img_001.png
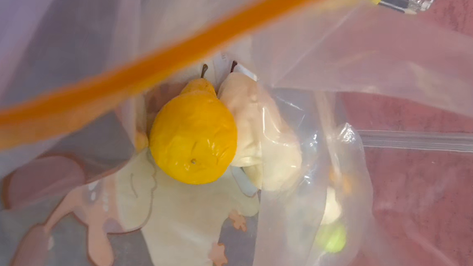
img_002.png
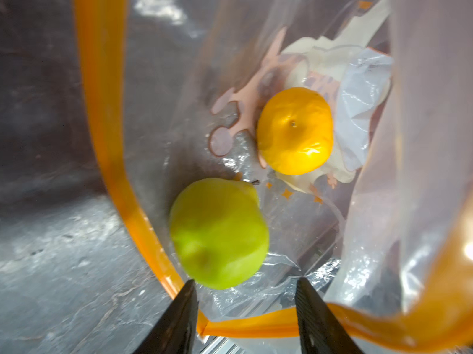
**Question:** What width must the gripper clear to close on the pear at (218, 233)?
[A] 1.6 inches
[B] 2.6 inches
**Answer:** B

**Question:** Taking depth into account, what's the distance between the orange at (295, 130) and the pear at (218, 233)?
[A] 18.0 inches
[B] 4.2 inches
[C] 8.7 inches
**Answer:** B

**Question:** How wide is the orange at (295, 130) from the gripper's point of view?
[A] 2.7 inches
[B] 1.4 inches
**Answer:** A

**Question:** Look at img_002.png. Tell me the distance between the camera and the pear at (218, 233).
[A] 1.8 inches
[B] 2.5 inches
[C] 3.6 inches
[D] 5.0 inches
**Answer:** D

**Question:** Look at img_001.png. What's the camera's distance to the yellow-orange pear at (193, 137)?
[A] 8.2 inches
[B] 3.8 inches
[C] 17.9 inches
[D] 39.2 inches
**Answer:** A

